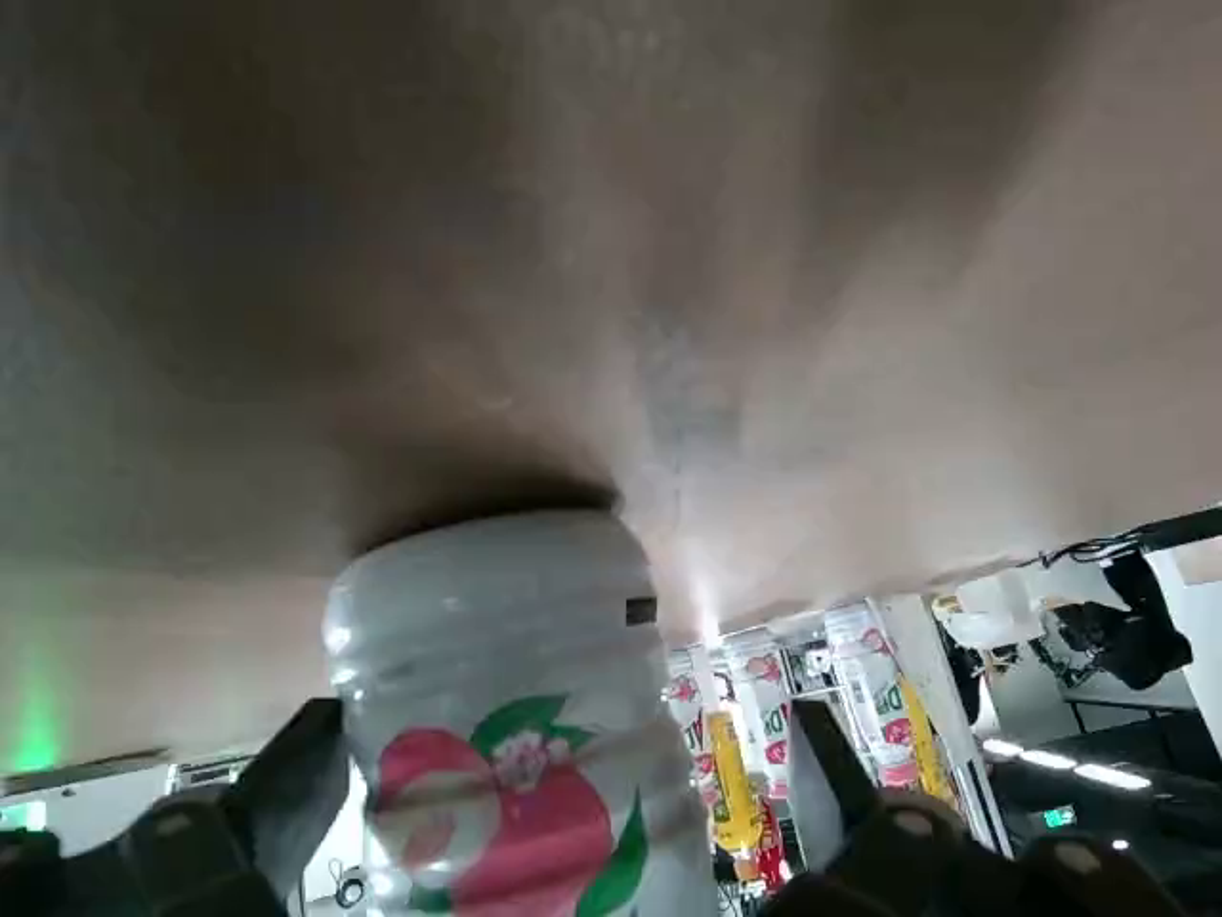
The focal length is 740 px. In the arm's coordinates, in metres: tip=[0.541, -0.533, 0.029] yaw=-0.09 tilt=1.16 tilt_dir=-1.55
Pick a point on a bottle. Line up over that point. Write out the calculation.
Bottle: at (499, 658)
Where the gripper would land: (540, 543)
Gap right in the image ≈ -0.007 m
Gap up in the image ≈ 0.048 m, ignoring height (the point only appears below the landing spot because of the viewpoint)
Image right, in the arm's axes = (cos(yaw), sin(yaw)) = (cos(-0.09), sin(-0.09)) = (0.996, -0.090)
Image up, in the arm's axes = (-sin(yaw), cos(yaw)) = (0.090, 0.996)
Move = gap right × image right + gap up × image up = -0.007 × (0.996, -0.090) + 0.048 × (0.090, 0.996) = (-0.003, 0.048) m
Target = tip + move = (0.541, -0.533) + (-0.003, 0.048) = (0.538, -0.485) m
Length of the move = √((-0.003)² + 0.048²) = 0.048 m
Lined up before the move (within 0.02 m)? 0.048 ≥ 0.02, so no
